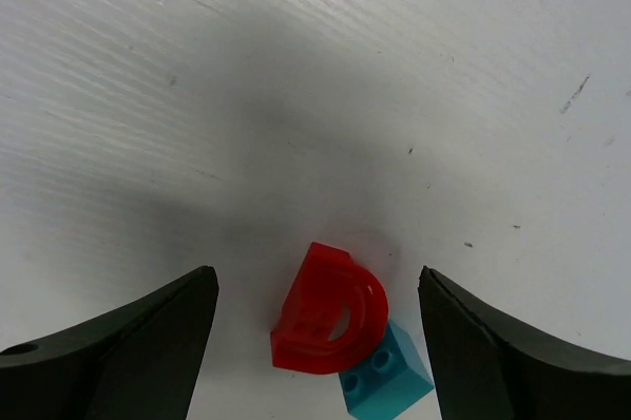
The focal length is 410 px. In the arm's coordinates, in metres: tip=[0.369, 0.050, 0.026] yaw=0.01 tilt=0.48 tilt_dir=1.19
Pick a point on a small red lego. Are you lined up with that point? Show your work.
Small red lego: at (330, 283)
Where the gripper would land: (314, 265)
Gap right in the image ≈ 0.006 m
Gap up in the image ≈ -0.007 m
Image right, in the arm's axes = (cos(yaw), sin(yaw)) = (cos(0.01), sin(0.01)) = (1.000, 0.010)
Image up, in the arm's axes = (-sin(yaw), cos(yaw)) = (-0.010, 1.000)
Move = gap right × image right + gap up × image up = 0.006 × (1.000, 0.010) + (-0.007) × (-0.010, 1.000) = (0.006, -0.007) m
Target = tip + move = (0.369, 0.050) + (0.006, -0.007) = (0.375, 0.043) m
Length of the move = √(0.006² + (-0.007)²) = 0.009 m
Lined up (within 0.02 m)? 0.009 < 0.02, so yes
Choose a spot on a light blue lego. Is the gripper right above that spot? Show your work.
Light blue lego: at (392, 380)
Where the gripper would land: (314, 265)
Gap right in the image ≈ 0.027 m
Gap up in the image ≈ -0.040 m
Image right, in the arm's axes = (cos(yaw), sin(yaw)) = (cos(0.01), sin(0.01)) = (1.000, 0.010)
Image up, in the arm's axes = (-sin(yaw), cos(yaw)) = (-0.010, 1.000)
Move = gap right × image right + gap up × image up = 0.027 × (1.000, 0.010) + (-0.040) × (-0.010, 1.000) = (0.027, -0.040) m
Target = tip + move = (0.369, 0.050) + (0.027, -0.040) = (0.396, 0.010) m
Length of the move = √(0.027² + (-0.040)²) = 0.048 m
Lined up (within 0.02 m)? 0.048 ≥ 0.02, so no
